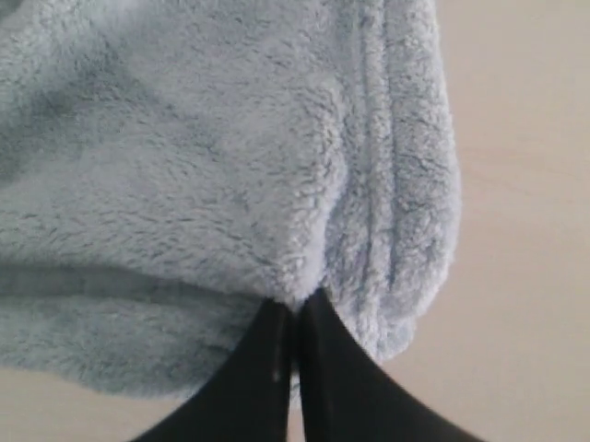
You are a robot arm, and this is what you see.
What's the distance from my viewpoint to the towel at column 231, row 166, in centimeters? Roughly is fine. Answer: approx. 13 cm
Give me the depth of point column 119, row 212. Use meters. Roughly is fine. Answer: approx. 0.13 m
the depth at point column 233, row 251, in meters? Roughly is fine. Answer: approx. 0.12 m
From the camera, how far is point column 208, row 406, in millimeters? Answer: approx. 67 mm
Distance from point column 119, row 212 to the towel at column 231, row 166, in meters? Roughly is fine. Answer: approx. 0.03 m
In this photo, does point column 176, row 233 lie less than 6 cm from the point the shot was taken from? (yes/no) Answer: no
